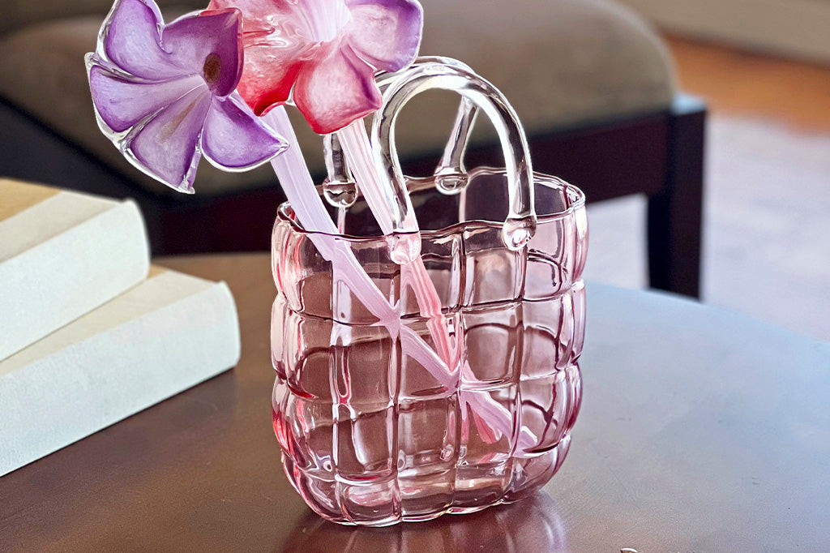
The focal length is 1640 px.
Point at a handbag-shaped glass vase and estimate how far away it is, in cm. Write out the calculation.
Position in the image: (487, 316)
Endpoints: (381, 522), (494, 91)
Size in pixels = sqrt((494 - 381)^2 + (522 - 91)^2) = 446 px
Actual size ≈ 18.3 cm
Distance = focal length * actual size / size in pixels = 1640 * 18.3 / 446 = 67.3 cm
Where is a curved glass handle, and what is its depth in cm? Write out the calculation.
Position in the image: (485, 103)
Endpoints: (391, 81), (534, 211)
Size in pixels = sqrt((534 - 391)^2 + (211 - 81)^2) = 193 px
Actual size ≈ 7.5 cm
Distance = focal length * actual size / size in pixels = 1640 * 7.5 / 193 = 63.7 cm
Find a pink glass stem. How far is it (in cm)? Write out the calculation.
Position in the image: (363, 283)
Endpoints: (266, 116), (519, 445)
Size in pixels = sqrt((519 - 266)^2 + (445 - 116)^2) = 415 px
Actual size ≈ 16.5 cm
Distance = focal length * actual size / size in pixels = 1640 * 16.5 / 415 = 65.2 cm
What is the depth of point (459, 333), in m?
0.665
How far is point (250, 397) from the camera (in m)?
0.811
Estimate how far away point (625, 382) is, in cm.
81.2
